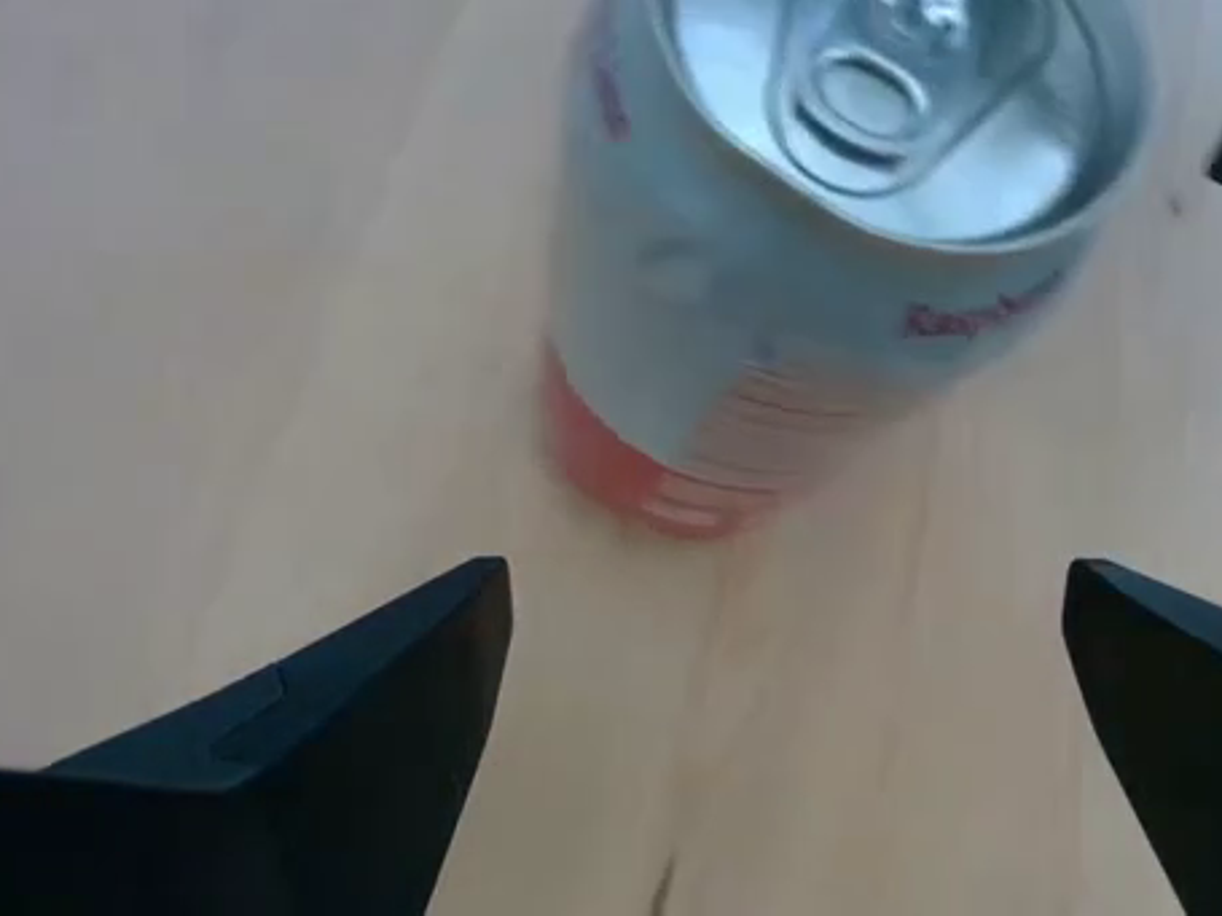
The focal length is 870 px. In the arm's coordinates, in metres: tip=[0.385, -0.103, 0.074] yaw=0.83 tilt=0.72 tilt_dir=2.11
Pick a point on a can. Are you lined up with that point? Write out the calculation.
Can: pixel (817, 286)
Going straight down, the gripper lands at: (660, 654)
Gap right in the image ≈ -0.004 m
Gap up in the image ≈ 0.029 m
Image right, in the arm's axes = (cos(yaw), sin(yaw)) = (cos(0.83), sin(0.83)) = (0.675, 0.738)
Image up, in the arm's axes = (-sin(yaw), cos(yaw)) = (-0.738, 0.675)
Move = gap right * image right + gap up * image up = -0.004 * (0.675, 0.738) + 0.029 * (-0.738, 0.675) = (-0.024, 0.017) m
Goal = tip + move = (0.385, -0.103) + (-0.024, 0.017) = (0.361, -0.086) m
Length of the move = sqrt((-0.024)^2 + 0.017^2) = 0.029 m
Lined up (within 0.02 m)? 0.029 >= 0.02, so no
